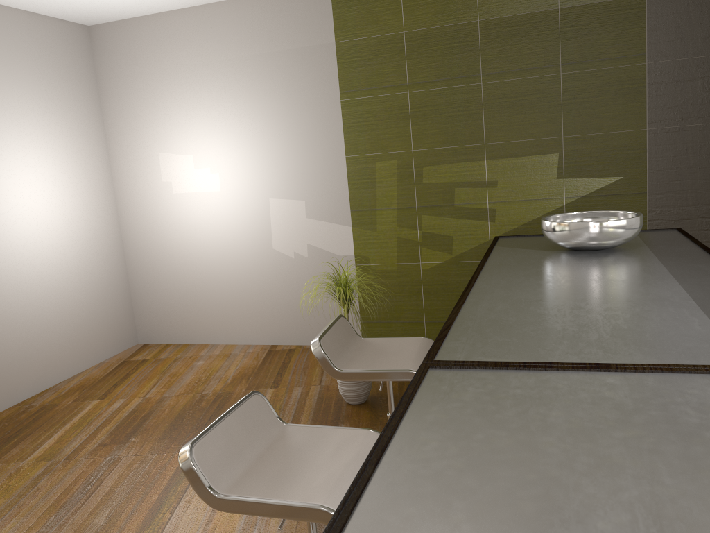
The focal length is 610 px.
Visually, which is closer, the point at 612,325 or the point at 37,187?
the point at 612,325

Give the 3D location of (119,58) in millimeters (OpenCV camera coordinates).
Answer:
(-1946, -1717, 5083)

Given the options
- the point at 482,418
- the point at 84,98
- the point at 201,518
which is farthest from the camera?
the point at 84,98

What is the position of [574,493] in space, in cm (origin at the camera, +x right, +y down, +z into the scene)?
(23, 24, 65)

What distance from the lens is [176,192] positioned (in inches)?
203

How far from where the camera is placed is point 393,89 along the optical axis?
4.46m

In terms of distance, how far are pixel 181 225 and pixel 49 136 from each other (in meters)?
1.20

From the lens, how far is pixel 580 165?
418cm

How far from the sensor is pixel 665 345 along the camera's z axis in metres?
1.06

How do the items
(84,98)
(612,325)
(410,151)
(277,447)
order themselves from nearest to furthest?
(612,325) → (277,447) → (410,151) → (84,98)

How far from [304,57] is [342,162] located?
0.82 metres

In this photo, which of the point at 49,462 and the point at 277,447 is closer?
the point at 277,447

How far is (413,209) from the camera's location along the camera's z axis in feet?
15.1

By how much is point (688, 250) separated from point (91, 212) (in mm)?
4549

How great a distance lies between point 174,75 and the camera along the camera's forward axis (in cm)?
496

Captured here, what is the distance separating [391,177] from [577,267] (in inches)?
116

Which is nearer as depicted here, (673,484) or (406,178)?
(673,484)

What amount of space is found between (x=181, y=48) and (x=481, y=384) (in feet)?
15.3

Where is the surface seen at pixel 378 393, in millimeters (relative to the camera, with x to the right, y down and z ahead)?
(152, 810, 3912)

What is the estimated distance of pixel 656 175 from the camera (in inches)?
159

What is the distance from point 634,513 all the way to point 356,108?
4.22m

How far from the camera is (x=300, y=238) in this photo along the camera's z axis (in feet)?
16.1

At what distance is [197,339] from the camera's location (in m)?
5.39
